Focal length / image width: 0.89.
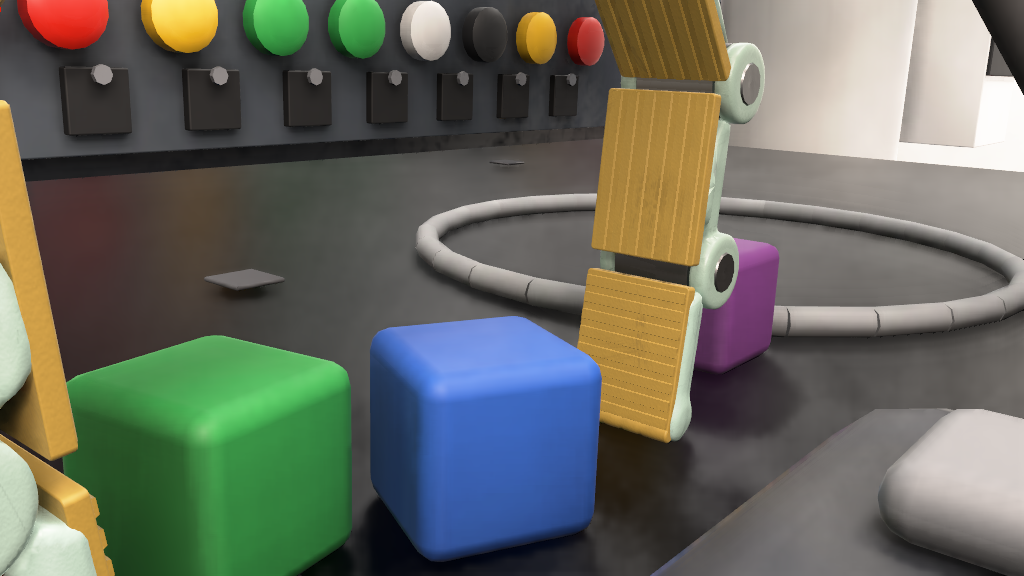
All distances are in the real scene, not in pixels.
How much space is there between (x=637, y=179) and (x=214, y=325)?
175 mm

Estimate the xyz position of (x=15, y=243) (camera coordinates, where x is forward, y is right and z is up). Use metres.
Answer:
(0.105, -0.057, 0.005)

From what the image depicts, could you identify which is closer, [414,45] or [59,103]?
[59,103]

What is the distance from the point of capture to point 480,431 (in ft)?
0.58

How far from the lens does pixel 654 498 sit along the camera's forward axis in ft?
0.70

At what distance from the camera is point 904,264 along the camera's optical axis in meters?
0.49

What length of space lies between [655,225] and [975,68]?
1242mm

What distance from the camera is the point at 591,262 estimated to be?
46.6 centimetres

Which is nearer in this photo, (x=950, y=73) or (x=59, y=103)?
(x=59, y=103)

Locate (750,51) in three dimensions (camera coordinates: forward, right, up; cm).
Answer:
(23.7, 6.2, 6.1)

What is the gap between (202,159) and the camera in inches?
38.84

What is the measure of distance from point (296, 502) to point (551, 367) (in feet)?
0.18

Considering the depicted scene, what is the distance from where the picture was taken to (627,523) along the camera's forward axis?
0.20 meters

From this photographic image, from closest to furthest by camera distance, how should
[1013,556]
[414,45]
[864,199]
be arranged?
[1013,556], [864,199], [414,45]

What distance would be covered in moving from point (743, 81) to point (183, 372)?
154 mm

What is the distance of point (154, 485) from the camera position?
155 millimetres

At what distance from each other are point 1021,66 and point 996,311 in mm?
864

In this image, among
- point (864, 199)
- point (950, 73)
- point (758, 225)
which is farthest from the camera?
point (950, 73)

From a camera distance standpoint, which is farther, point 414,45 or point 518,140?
point 518,140

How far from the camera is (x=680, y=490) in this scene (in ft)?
0.72

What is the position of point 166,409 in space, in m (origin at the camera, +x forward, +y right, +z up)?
(0.153, -0.058, -0.020)

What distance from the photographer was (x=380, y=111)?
109.7 centimetres

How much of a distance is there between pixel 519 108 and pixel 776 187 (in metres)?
0.58
